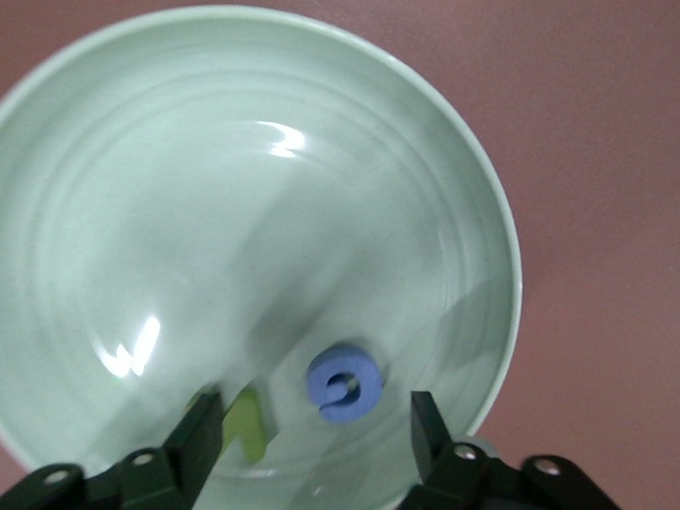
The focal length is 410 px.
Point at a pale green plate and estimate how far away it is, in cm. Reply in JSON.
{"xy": [214, 191], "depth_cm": 15.5}
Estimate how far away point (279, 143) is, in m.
0.152
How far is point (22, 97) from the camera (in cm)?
12.2
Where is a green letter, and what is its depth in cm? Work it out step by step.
Pixel: (247, 424)
Edges: (244, 459), (247, 387)
Apparent size = sqrt((247 - 244)**2 + (459 - 387)**2) = 72 px
Physical size ~ 3.1 cm
Depth = focal length * physical size / apparent size = 410 * 3.1 / 72 = 17.7 cm
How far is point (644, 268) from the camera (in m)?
0.176
